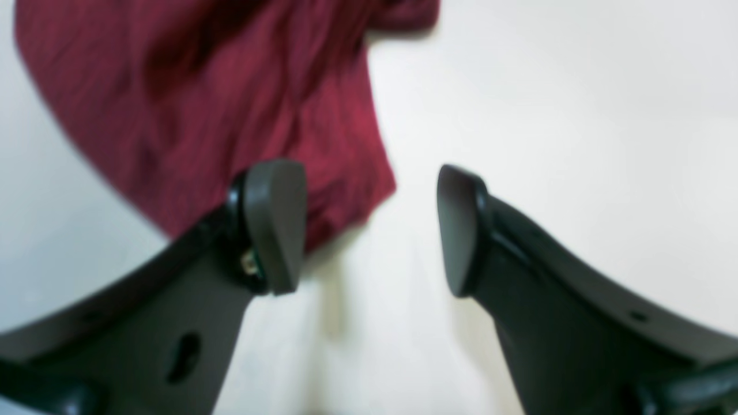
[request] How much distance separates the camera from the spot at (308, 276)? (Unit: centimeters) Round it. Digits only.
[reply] 15
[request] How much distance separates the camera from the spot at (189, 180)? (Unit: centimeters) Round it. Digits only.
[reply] 14
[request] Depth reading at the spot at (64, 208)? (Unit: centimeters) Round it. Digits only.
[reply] 15
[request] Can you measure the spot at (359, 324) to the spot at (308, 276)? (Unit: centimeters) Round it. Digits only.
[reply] 3
